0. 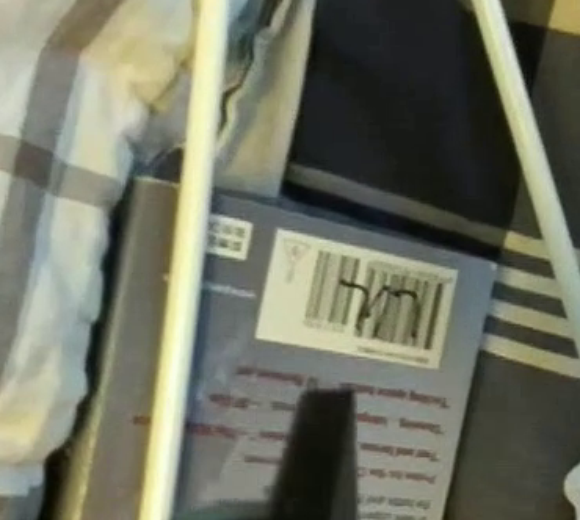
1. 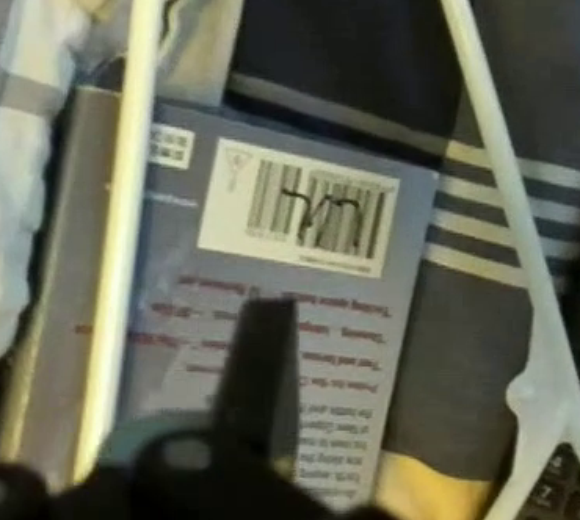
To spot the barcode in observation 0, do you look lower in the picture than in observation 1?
yes
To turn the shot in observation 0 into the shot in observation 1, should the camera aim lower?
yes
